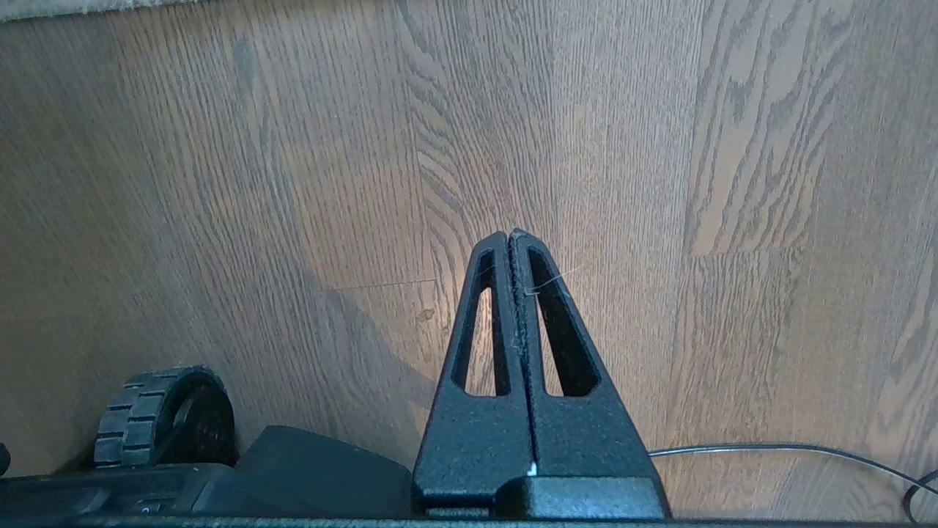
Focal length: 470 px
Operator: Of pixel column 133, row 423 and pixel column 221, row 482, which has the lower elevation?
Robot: It's pixel column 133, row 423.
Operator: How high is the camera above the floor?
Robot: It's 0.436 m up.
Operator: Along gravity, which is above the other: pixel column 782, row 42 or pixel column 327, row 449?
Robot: It's pixel column 327, row 449.
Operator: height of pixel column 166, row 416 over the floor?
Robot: Its height is 0.092 m.
